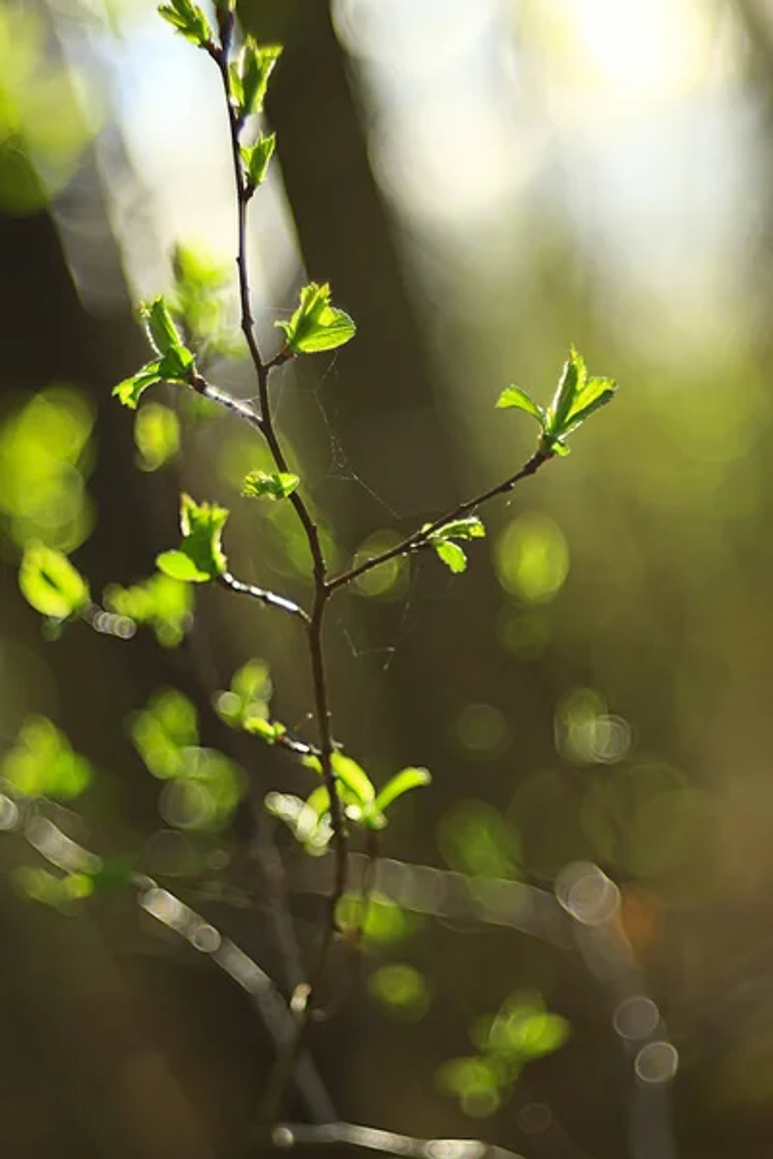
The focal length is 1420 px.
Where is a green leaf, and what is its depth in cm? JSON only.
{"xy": [198, 543], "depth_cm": 25.0}
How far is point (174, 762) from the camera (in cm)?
35.3
